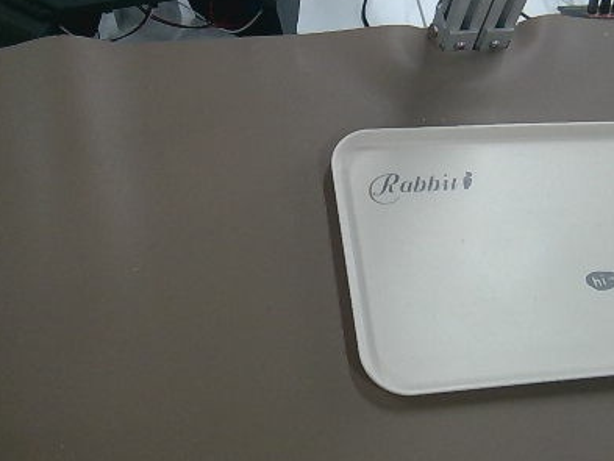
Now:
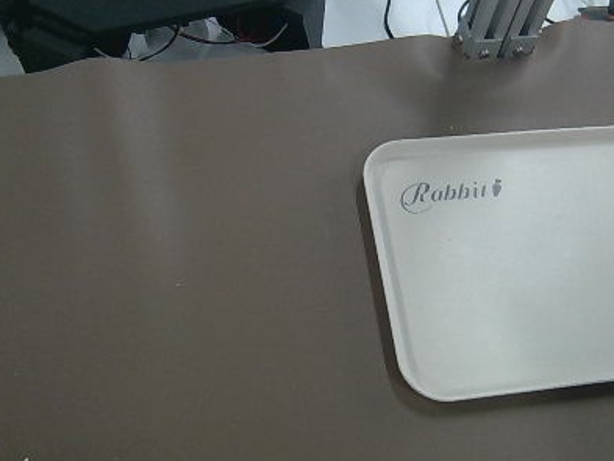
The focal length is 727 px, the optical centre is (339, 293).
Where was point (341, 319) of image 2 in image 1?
[303, 309]
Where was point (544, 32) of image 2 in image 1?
[520, 26]
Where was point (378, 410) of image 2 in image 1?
[338, 402]
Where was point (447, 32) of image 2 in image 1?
[424, 23]
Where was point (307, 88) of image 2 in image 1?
[277, 74]
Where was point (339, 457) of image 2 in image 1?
[296, 449]
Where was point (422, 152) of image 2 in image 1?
[392, 142]
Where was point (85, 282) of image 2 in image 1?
[39, 263]
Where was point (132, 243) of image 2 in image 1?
[89, 225]
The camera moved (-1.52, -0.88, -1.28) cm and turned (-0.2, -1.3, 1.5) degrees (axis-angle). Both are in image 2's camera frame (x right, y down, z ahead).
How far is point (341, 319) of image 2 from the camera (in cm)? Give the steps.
Same point in image 1: (303, 309)
Lens distortion: small
With the camera's turn undone = (303, 309) rotated by (0.2, 1.3, -1.5) degrees = (320, 307)
Disparity in x = 320 - 341 = -21 px
Pixels from centre = 320 - 339 = -19 px
Depth = (focal length * move right - pixels from centre * move ahead) / disparity = (727 * (-1.52) - (-19) * (-1.28)) / (-21) = (-1105.04 - 24.32) / (-21) = -1129.36 / (-21) = 53.8 cm
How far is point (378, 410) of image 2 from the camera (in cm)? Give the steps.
Same point in image 1: (338, 402)
Lens distortion: small
With the camera's turn undone = (338, 402) rotated by (0.2, 1.3, -1.5) degrees = (357, 399)
Disparity in x = 357 - 378 = -21 px
Pixels from centre = 357 - 339 = 18 px
Depth = (focal length * move right - pixels from centre * move ahead) / disparity = (727 * (-1.52) - 18 * (-1.28)) / (-21) = (-1105.04 - (-23.04)) / (-21) = -1082 / (-21) = 51.5 cm
